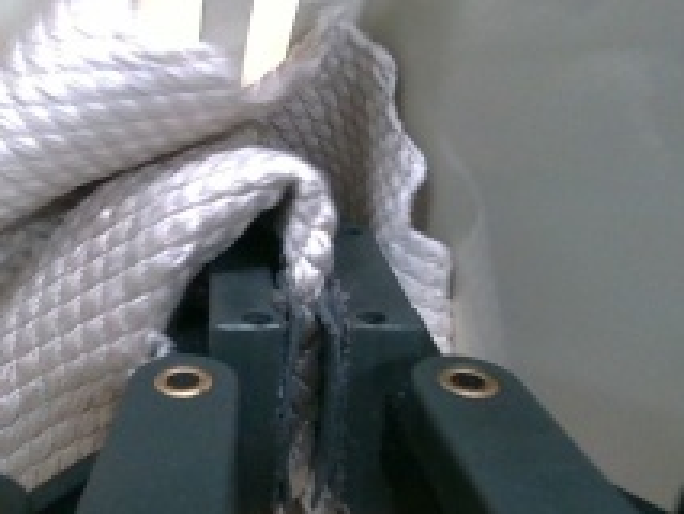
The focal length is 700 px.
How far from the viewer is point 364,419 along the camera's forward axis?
84 mm

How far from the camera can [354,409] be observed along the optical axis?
83mm

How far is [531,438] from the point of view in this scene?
68 mm

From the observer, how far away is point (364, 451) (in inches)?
3.33

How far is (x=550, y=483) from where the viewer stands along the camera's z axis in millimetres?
62

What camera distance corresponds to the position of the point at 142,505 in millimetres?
54

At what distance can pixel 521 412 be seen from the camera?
0.072 metres

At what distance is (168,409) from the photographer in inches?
2.62
